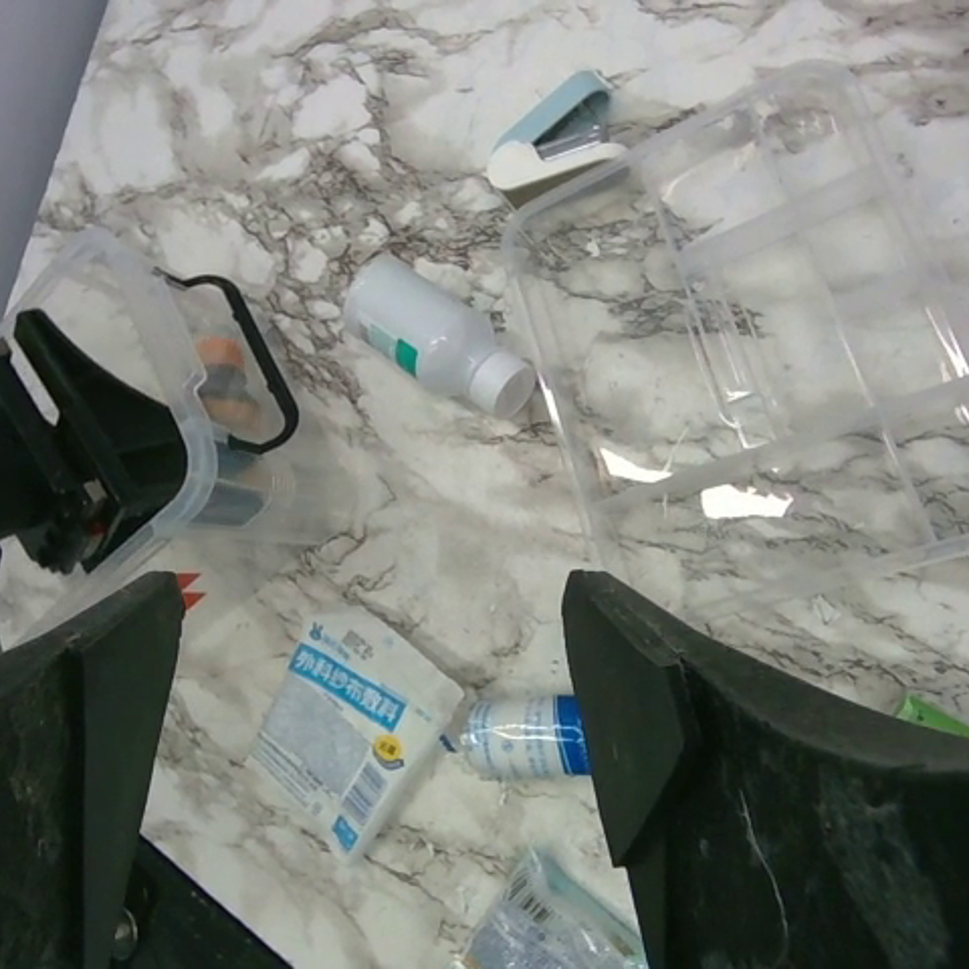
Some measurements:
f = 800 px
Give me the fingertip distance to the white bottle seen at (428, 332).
~23.7 centimeters

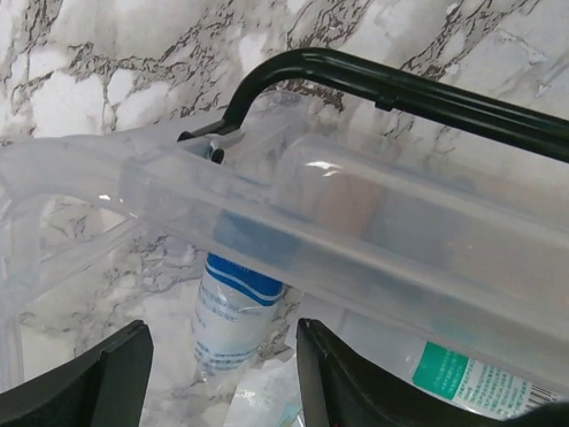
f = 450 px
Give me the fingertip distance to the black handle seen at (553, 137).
~10.2 centimeters

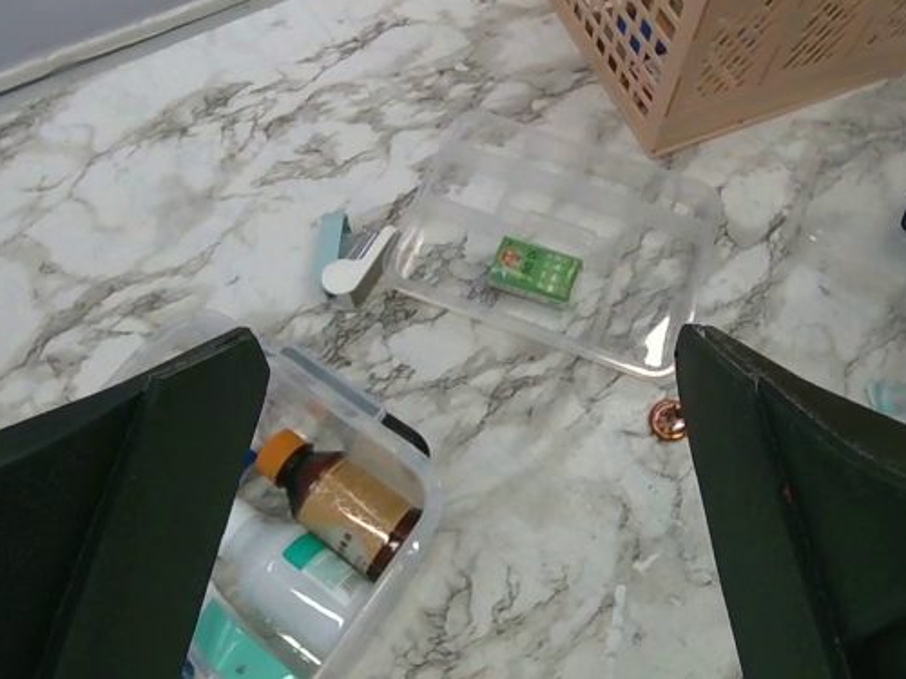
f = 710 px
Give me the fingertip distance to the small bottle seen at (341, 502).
~26.9 centimeters

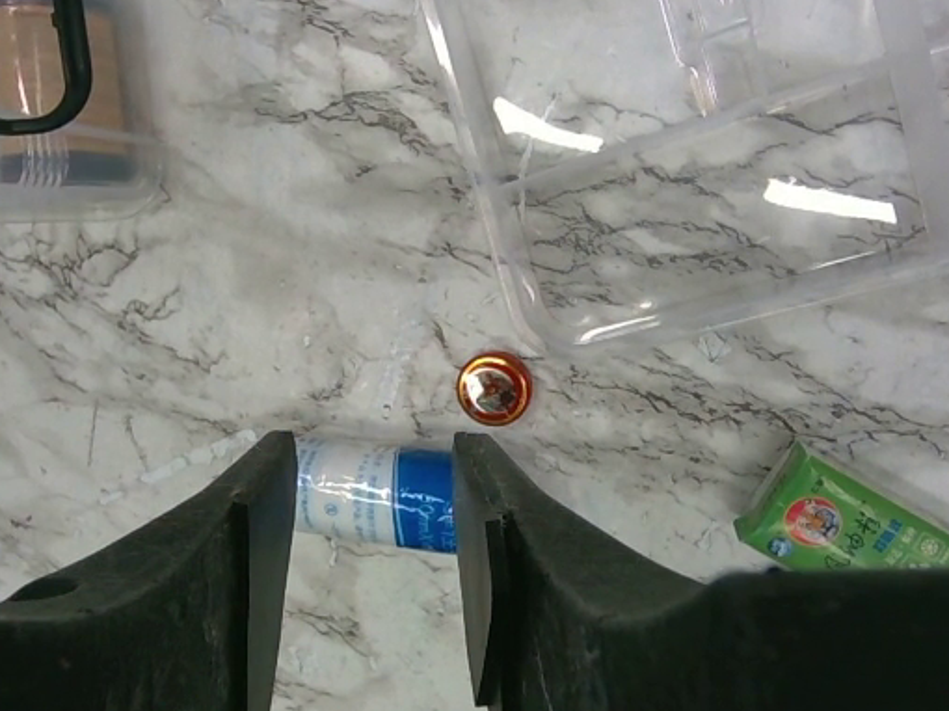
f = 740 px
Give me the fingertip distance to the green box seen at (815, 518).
~14.4 centimeters

